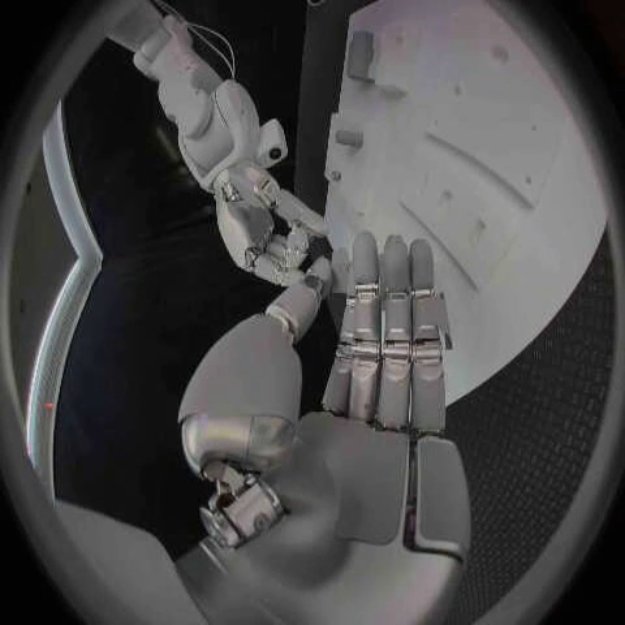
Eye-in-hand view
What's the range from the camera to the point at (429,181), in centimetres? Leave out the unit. 13.1
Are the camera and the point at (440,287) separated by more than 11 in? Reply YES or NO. NO.
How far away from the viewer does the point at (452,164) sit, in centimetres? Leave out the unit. 10.4
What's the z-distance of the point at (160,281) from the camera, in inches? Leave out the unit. 36.4
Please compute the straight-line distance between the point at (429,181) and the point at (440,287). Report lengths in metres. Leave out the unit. 0.083
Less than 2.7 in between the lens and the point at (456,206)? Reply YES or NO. NO.
